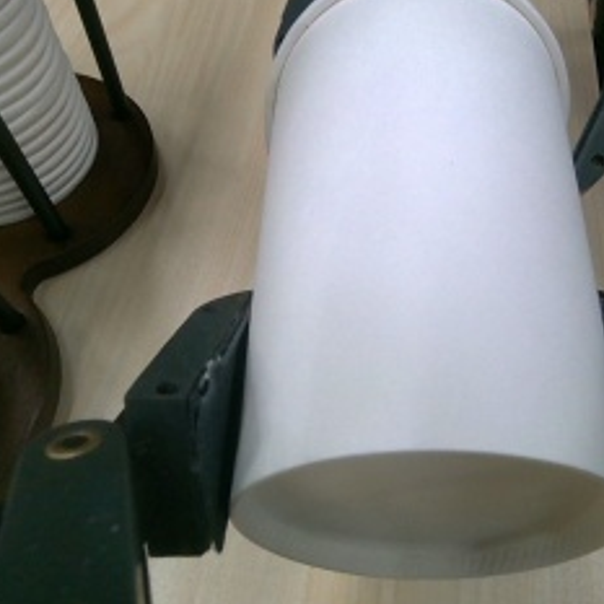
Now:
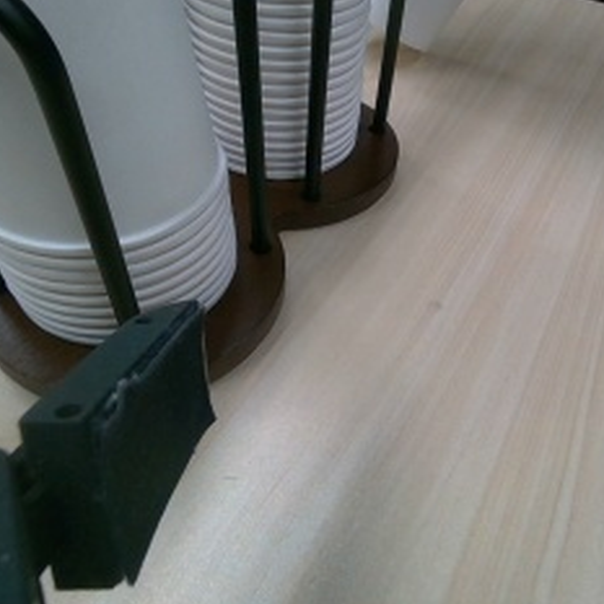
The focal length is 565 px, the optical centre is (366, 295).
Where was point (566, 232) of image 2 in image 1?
hidden
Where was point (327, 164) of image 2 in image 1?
[63, 190]
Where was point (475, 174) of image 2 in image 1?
[251, 135]
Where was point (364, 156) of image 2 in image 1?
[115, 154]
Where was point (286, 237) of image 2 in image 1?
[46, 289]
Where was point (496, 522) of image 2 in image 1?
hidden
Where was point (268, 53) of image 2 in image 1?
out of view
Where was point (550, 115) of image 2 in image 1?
hidden
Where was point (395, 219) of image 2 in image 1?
[170, 222]
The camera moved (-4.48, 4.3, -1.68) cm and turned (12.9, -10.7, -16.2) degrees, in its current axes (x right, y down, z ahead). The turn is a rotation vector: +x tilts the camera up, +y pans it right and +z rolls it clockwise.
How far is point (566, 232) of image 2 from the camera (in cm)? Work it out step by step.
Same point in image 1: hidden, so can't triangulate
Estimated depth: about 26.4 cm
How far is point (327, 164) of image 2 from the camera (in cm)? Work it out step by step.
Same point in image 1: (63, 190)
Lens distortion: small
Corrected for the turn = (63, 190) rotated by (-12.9, 10.7, 16.2) degrees = (213, 262)
Parallax in x = 213 - 327 = -114 px
Pixels from centre = 213 - 366 = -153 px
Depth = (focal length * move right - pixels from centre * move ahead) / parallax = (565 * (-4.48) - (-153) * (-1.68)) / (-114) = (-2531.2 - 257.04) / (-114) = -2788.24 / (-114) = 24.5 cm
